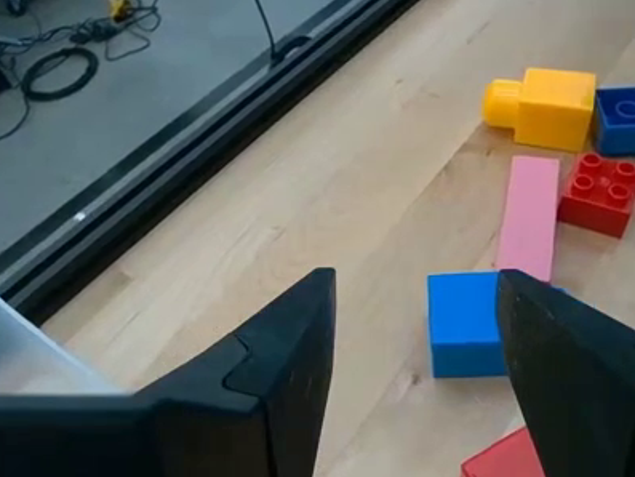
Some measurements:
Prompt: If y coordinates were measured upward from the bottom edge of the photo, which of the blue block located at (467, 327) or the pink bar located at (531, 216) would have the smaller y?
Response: the blue block

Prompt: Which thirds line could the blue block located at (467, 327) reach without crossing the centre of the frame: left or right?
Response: right

